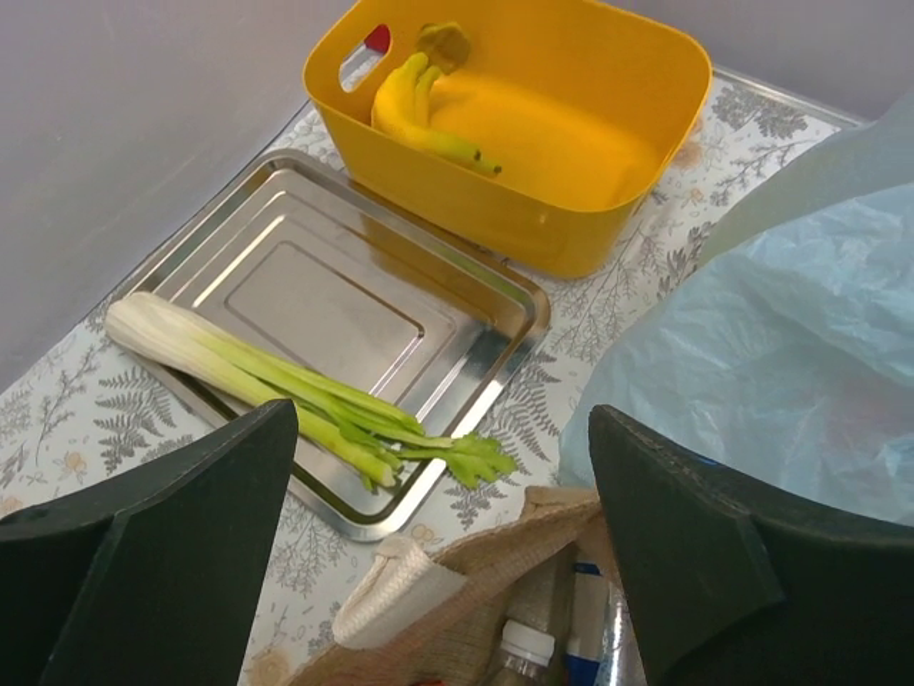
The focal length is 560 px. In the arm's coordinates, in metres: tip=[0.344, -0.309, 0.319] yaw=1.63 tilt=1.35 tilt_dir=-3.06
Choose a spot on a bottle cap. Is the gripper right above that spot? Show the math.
Bottle cap: at (521, 642)
Where the gripper would land: (474, 556)
Offset right in the image ≈ 0.030 m
Offset up in the image ≈ -0.056 m
Image right, in the arm's axes = (cos(yaw), sin(yaw)) = (cos(1.63), sin(1.63)) = (-0.059, 0.998)
Image up, in the arm's axes = (-sin(yaw), cos(yaw)) = (-0.998, -0.059)
Move = offset right · image right + offset up · image up = 0.030 · (-0.059, 0.998) + (-0.056) · (-0.998, -0.059) = (0.054, 0.033) m
Target = tip + move = (0.344, -0.309) + (0.054, 0.033) = (0.398, -0.276) m
Length of the move = √(0.054² + 0.033²) = 0.063 m
Lined up (within 0.02 m)? 0.063 ≥ 0.02, so no
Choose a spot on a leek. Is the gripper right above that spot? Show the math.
Leek: at (360, 428)
Where the gripper would land: (474, 556)
Offset right in the image ≈ -0.088 m
Offset up in the image ≈ 0.092 m
Image right, in the arm's axes = (cos(yaw), sin(yaw)) = (cos(1.63), sin(1.63)) = (-0.059, 0.998)
Image up, in the arm's axes = (-sin(yaw), cos(yaw)) = (-0.998, -0.059)
Move = offset right · image right + offset up · image up = -0.088 · (-0.059, 0.998) + 0.092 · (-0.998, -0.059) = (-0.087, -0.093) m
Target = tip + move = (0.344, -0.309) + (-0.087, -0.093) = (0.257, -0.402) m
Length of the move = √((-0.087)² + (-0.093)²) = 0.127 m
Lined up (within 0.02 m)? 0.127 ≥ 0.02, so no
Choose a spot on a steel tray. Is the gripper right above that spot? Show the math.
Steel tray: at (300, 263)
Where the gripper would land: (474, 556)
Offset right in the image ≈ -0.161 m
Offset up in the image ≈ 0.260 m
Image right, in the arm's axes = (cos(yaw), sin(yaw)) = (cos(1.63), sin(1.63)) = (-0.059, 0.998)
Image up, in the arm's axes = (-sin(yaw), cos(yaw)) = (-0.998, -0.059)
Move = offset right · image right + offset up · image up = -0.161 · (-0.059, 0.998) + 0.260 · (-0.998, -0.059) = (-0.250, -0.176) m
Target = tip + move = (0.344, -0.309) + (-0.250, -0.176) = (0.094, -0.485) m
Length of the move = √((-0.250)² + (-0.176)²) = 0.306 m
Lined up (within 0.02 m)? 0.306 ≥ 0.02, so no
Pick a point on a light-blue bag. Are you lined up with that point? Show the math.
Light-blue bag: at (773, 365)
Where the gripper would land: (474, 556)
Offset right in the image ≈ 0.127 m
Offset up in the image ≈ 0.046 m
Image right, in the arm's axes = (cos(yaw), sin(yaw)) = (cos(1.63), sin(1.63)) = (-0.059, 0.998)
Image up, in the arm's axes = (-sin(yaw), cos(yaw)) = (-0.998, -0.059)
Move = offset right · image right + offset up · image up = 0.127 · (-0.059, 0.998) + 0.046 · (-0.998, -0.059) = (-0.053, 0.124) m
Target = tip + move = (0.344, -0.309) + (-0.053, 0.124) = (0.291, -0.185) m
Length of the move = √((-0.053)² + 0.124²) = 0.135 m
Lined up (within 0.02 m)? 0.135 ≥ 0.02, so no
